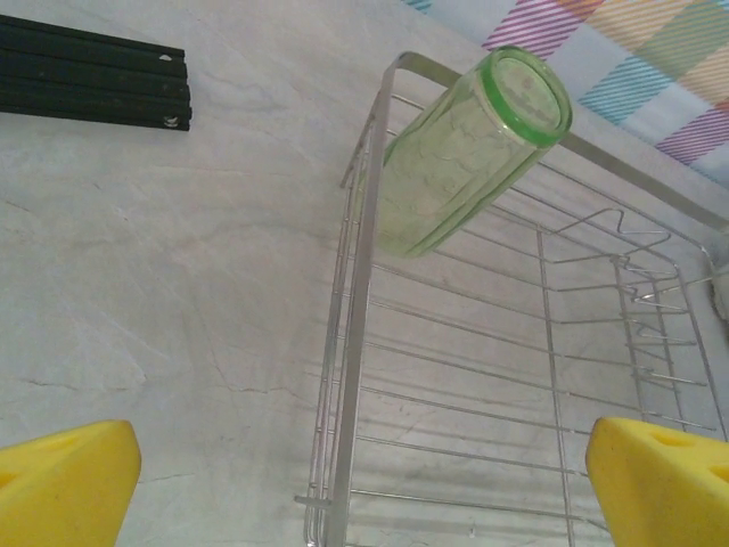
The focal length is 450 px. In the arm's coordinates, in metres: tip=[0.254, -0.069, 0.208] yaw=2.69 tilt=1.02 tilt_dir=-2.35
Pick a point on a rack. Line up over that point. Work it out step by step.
Rack: pixel (548, 321)
Spot straight below the gripper: (199, 484)
Offset right in the image ≈ 0.293 m
Offset up in the image ≈ 0.141 m
Image right, in the arm's axes = (cos(yaw), sin(yaw)) = (cos(2.69), sin(2.69)) = (-0.900, 0.436)
Image up, in the arm's axes = (-sin(yaw), cos(yaw)) = (-0.436, -0.900)
Move = offset right × image right + offset up × image up = 0.293 × (-0.900, 0.436) + 0.141 × (-0.436, -0.900) = (-0.325, 0.001) m
Goal = tip + move = (0.254, -0.069) + (-0.325, 0.001) = (-0.071, -0.068) m
Length of the move = √((-0.325)² + 0.001²) = 0.325 m
Lined up before the move (within 0.02 m)? 0.325 ≥ 0.02, so no
